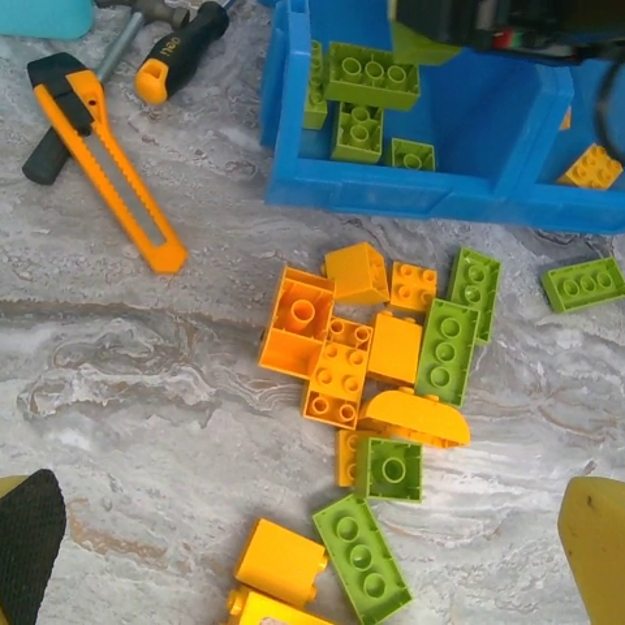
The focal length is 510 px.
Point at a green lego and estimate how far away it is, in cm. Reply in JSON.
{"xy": [583, 285], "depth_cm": 37.4}
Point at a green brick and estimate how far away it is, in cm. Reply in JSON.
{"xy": [369, 573], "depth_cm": 27.6}
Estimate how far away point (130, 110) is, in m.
0.347
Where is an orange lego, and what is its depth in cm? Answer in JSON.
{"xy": [280, 563], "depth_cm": 26.3}
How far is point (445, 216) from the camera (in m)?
0.343
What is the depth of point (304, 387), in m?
0.305
